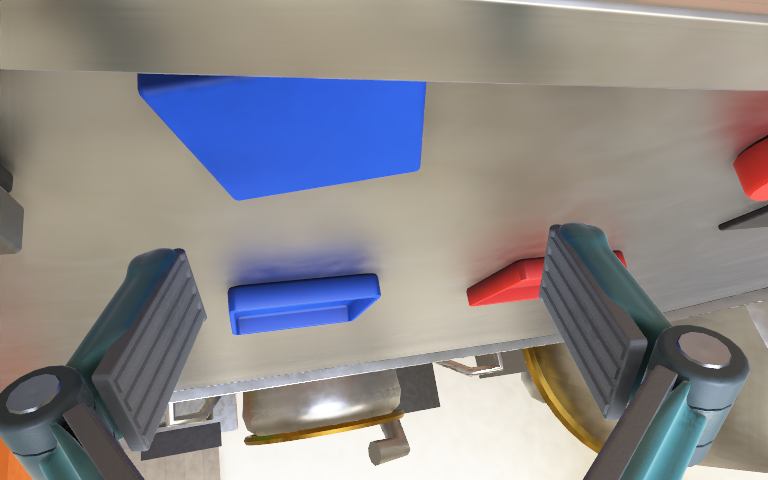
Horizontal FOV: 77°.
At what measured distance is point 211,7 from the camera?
7.5 centimetres

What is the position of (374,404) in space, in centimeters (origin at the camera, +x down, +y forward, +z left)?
(80.3, 237.7, 4.6)

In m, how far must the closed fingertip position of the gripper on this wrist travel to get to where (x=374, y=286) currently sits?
0.245

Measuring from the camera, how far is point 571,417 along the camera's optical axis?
2.568 meters

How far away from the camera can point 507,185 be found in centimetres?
25.2

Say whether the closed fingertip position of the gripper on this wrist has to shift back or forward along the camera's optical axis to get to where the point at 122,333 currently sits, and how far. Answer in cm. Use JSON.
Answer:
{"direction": "back", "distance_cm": 3.4}

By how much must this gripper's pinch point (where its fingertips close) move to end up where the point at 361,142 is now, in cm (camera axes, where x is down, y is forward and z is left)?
(-3.7, 0.7, 0.3)

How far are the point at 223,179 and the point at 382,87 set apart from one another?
2.44 inches

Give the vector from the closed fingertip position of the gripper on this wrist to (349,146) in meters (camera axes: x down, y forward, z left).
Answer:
(-0.036, 0.008, 0.006)

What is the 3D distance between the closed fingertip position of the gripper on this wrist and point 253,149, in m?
0.047

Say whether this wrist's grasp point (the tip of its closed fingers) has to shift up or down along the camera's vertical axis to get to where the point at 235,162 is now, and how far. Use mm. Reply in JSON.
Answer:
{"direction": "up", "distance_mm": 31}

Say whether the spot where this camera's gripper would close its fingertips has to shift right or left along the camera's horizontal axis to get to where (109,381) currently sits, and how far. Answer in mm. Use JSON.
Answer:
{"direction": "left", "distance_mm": 49}

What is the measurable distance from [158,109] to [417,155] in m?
0.077

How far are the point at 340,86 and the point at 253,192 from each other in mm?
62

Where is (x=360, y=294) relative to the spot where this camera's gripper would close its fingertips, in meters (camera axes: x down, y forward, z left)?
(0.033, 0.238, 0.014)

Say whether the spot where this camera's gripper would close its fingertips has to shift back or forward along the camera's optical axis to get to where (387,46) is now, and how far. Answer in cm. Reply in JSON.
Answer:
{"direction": "back", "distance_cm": 4.6}

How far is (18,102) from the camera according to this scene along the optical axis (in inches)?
5.22

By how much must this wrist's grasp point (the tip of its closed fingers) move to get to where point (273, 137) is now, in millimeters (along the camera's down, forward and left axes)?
(-36, -3, 26)

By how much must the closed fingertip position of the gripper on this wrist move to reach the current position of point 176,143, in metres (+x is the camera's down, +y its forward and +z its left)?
(-0.041, 0.028, 0.066)

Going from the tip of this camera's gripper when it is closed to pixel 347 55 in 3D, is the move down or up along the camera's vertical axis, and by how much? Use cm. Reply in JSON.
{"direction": "up", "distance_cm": 4.3}
